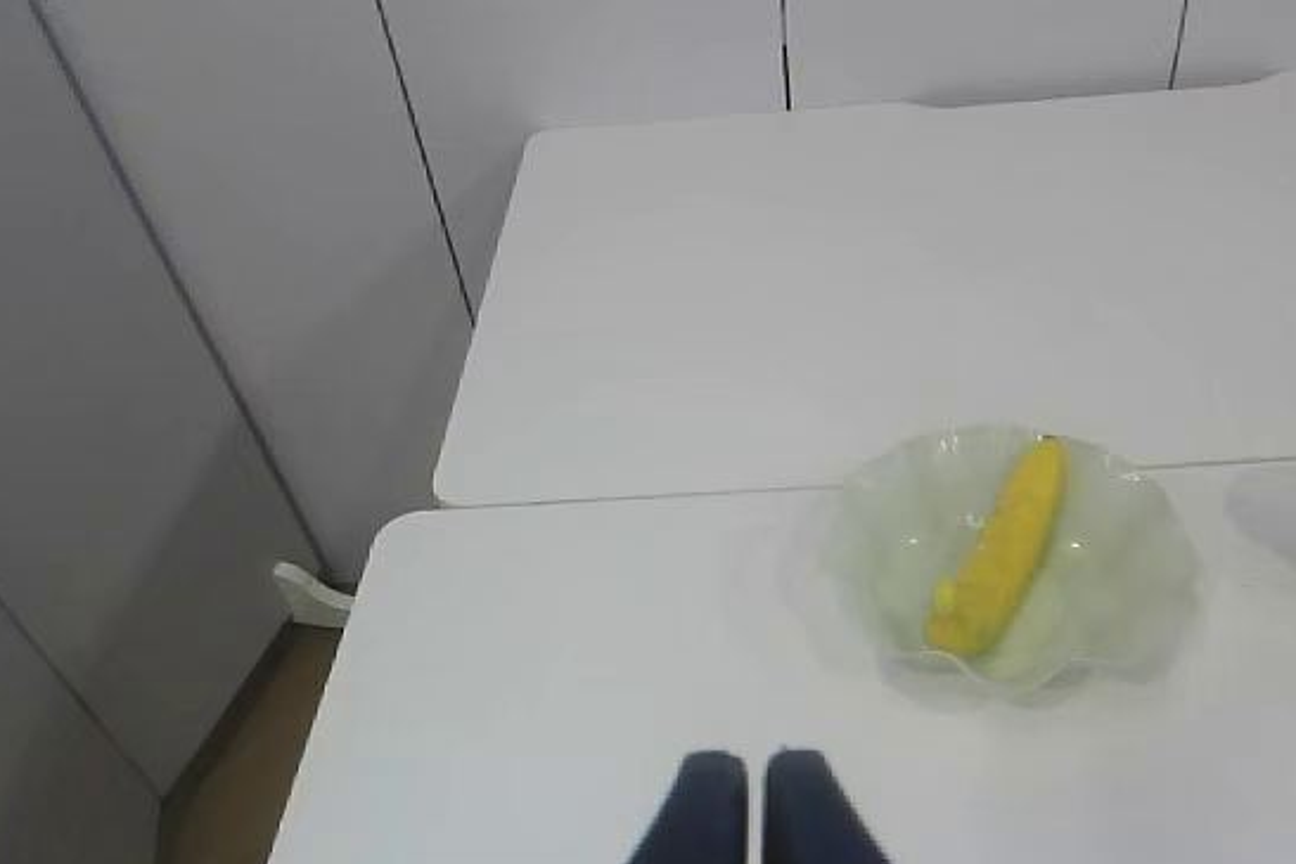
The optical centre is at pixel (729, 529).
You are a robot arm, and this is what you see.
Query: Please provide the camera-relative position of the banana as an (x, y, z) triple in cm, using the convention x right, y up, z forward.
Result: (16.5, -0.8, 70.5)
